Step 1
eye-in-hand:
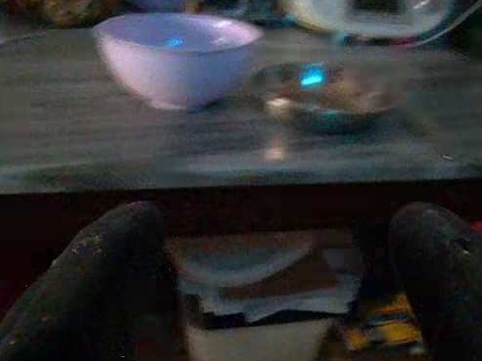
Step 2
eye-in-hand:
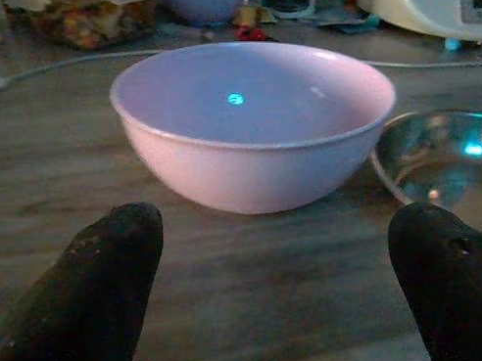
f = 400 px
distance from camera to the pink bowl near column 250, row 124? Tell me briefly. Somewhere near 25.1 cm.
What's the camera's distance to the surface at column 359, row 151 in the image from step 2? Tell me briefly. Around 17.4 cm.
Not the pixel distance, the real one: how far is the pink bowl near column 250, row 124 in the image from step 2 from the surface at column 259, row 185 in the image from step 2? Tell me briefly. I get 8.6 cm.
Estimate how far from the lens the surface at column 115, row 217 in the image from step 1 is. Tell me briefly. I'd estimate 8.6 cm.
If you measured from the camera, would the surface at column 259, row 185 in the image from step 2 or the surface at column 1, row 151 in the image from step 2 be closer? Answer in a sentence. It looks like the surface at column 259, row 185 in the image from step 2 is nearer.
